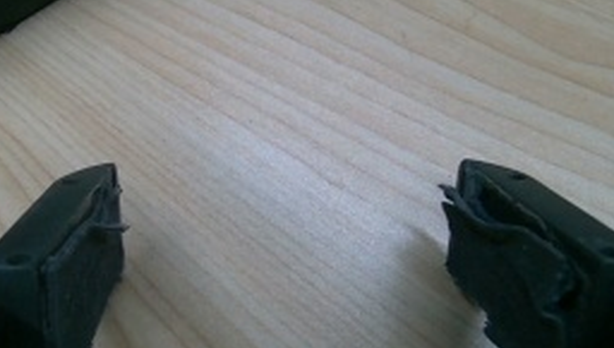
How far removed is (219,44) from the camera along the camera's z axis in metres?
0.132

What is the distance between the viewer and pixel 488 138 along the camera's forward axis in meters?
0.127

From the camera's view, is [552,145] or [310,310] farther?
[552,145]

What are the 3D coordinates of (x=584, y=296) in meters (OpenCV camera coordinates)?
(0.033, 0.014, 0.067)

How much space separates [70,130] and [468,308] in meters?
0.094

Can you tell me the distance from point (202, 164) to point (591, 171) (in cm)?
8.7

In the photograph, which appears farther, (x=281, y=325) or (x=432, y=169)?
(x=432, y=169)

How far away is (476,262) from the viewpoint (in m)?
0.085

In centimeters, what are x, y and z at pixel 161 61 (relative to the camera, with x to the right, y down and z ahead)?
(-3.7, -2.8, 12.7)

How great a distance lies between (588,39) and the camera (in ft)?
0.475

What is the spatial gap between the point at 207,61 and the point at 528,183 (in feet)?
0.261

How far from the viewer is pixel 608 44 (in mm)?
144

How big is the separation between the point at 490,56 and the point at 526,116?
1.9 centimetres

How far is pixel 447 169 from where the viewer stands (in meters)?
0.121

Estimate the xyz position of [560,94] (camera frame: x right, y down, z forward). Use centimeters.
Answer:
(6.1, -2.0, 13.5)

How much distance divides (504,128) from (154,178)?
82 mm

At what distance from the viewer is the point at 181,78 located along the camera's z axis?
0.412 ft

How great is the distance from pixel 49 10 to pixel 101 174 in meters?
0.074

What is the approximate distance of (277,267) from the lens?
106 millimetres

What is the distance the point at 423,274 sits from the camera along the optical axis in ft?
0.357

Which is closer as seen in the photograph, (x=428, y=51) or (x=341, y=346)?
(x=341, y=346)
